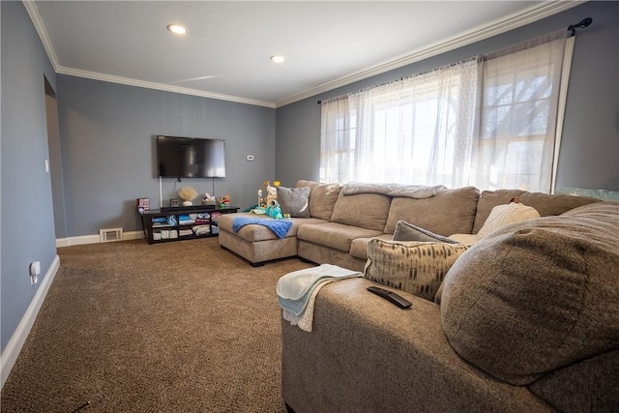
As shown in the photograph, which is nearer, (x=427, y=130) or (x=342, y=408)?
(x=342, y=408)

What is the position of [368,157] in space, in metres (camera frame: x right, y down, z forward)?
(0.80, -0.68, 3.84)

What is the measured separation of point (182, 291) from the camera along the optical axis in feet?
8.29

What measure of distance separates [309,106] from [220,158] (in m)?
1.83

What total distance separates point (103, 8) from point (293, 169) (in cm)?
340

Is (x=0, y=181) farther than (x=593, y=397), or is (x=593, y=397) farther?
(x=0, y=181)

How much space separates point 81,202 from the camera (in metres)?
4.06

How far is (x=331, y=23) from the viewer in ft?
8.51

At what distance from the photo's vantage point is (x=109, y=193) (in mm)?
4246

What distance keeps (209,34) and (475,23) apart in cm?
254

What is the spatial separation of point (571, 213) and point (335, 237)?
185 cm

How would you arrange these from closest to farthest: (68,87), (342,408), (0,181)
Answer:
1. (342,408)
2. (0,181)
3. (68,87)

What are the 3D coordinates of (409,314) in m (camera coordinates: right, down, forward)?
(0.30, 0.32, 0.84)

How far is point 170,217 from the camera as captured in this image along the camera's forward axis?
4332 millimetres

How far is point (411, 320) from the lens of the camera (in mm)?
809

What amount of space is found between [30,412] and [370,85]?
13.6 feet

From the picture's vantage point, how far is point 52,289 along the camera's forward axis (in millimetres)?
2508

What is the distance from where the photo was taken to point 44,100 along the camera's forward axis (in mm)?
2793

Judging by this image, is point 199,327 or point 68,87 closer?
point 199,327

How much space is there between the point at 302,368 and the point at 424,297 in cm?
55

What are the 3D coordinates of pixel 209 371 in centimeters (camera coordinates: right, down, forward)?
(-54, 90, 152)

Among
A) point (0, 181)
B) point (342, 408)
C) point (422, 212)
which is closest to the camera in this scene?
point (342, 408)

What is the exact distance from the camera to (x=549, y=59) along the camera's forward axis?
229 centimetres
